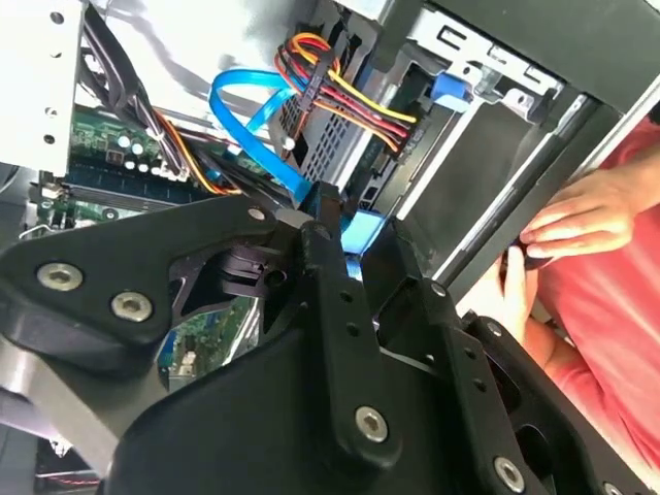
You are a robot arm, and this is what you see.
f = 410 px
Point <26, 170> and point <345, 142>: which one is nearer to the camera? Reply in plain English.
=> Point <345, 142>.
How far is point <209, 269> located from point <162, 81>? Reply in plain English.
=> It's about 9.4 inches.
Compute the depth of point <95, 348> in camera coordinates. Reply in plain English.
=> Maybe 2.4 inches.
Check if point <162, 81> is closer to camera than point <275, 168>. True or false?
=> False.
